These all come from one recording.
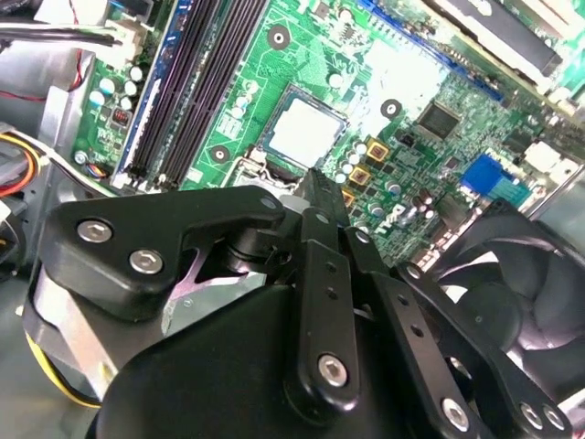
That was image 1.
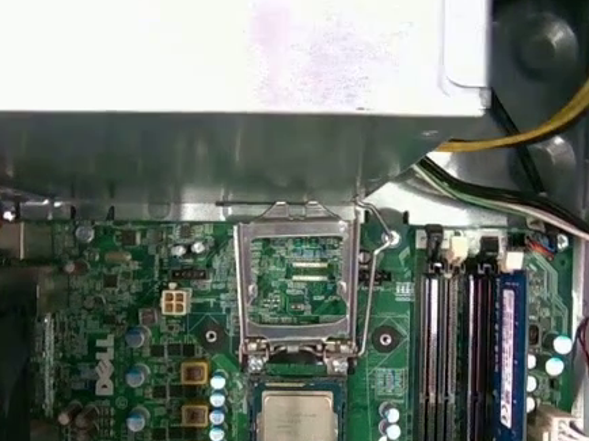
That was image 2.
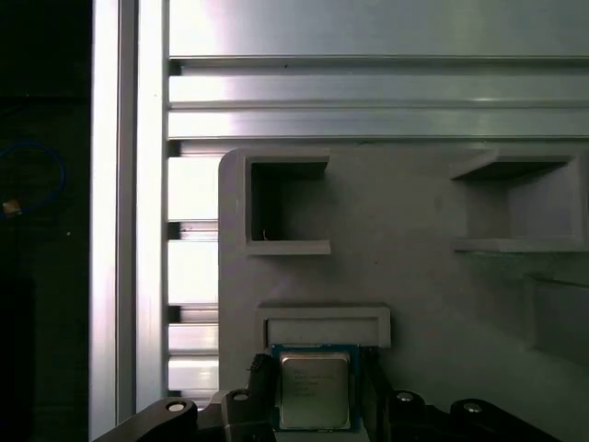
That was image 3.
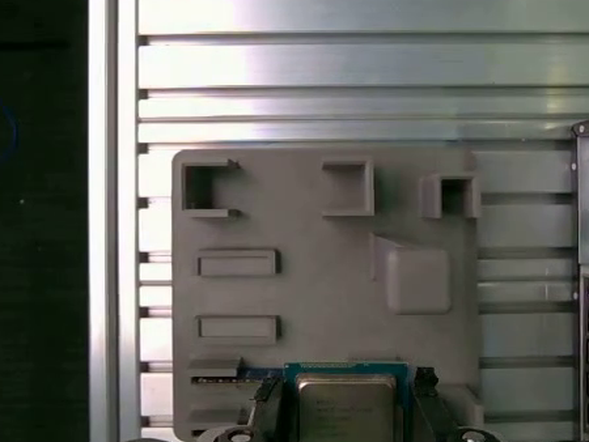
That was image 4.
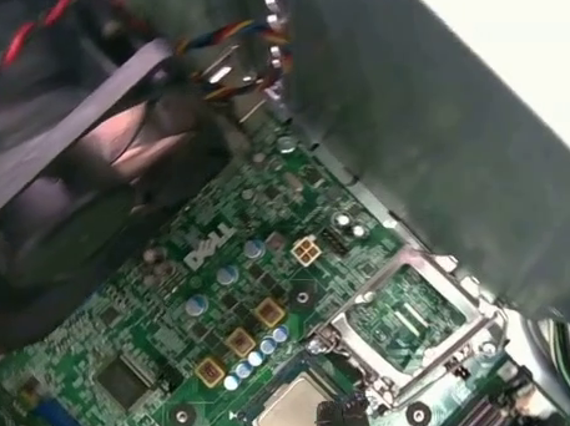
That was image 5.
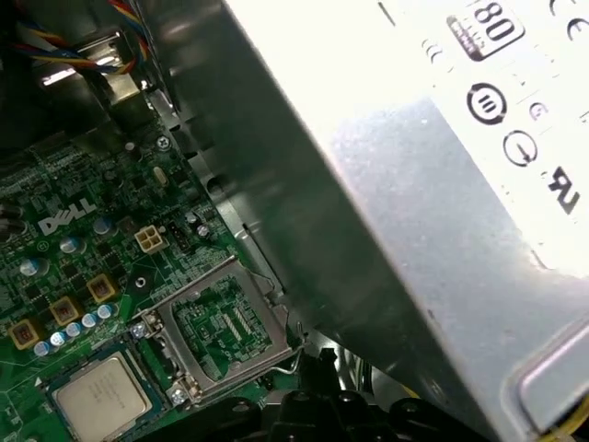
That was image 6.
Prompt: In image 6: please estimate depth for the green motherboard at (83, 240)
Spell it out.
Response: Eighteen centimetres

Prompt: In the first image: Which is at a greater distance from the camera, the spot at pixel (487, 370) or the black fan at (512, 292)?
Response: The black fan at (512, 292)

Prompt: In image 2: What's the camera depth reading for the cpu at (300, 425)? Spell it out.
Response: Twenty-two centimetres

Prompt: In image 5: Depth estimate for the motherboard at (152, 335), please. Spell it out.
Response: Twenty-two centimetres

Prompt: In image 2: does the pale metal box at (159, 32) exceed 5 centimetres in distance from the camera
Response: Yep

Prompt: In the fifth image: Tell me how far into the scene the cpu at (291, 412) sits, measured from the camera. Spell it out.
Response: Twenty-one centimetres

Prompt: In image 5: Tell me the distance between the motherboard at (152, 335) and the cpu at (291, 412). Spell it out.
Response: Seven centimetres

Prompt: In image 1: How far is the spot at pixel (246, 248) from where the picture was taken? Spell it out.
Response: Eleven centimetres

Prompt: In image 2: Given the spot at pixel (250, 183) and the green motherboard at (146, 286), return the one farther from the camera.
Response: The green motherboard at (146, 286)

